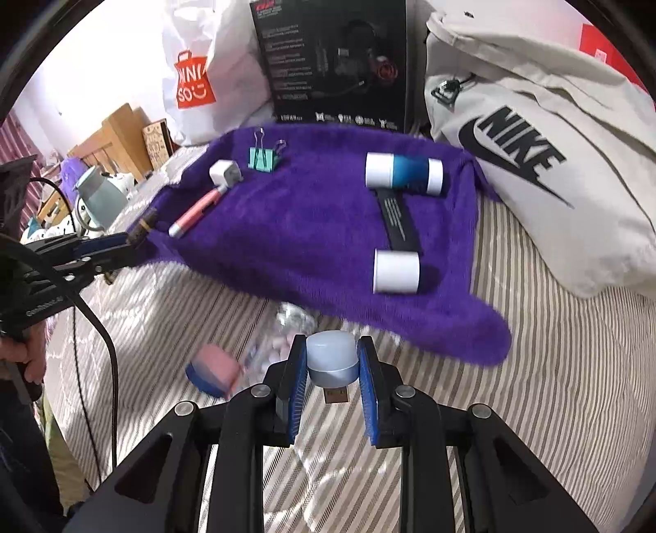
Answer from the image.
* **small USB night-light position in the image:** (x=331, y=359)
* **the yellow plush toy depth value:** Not found
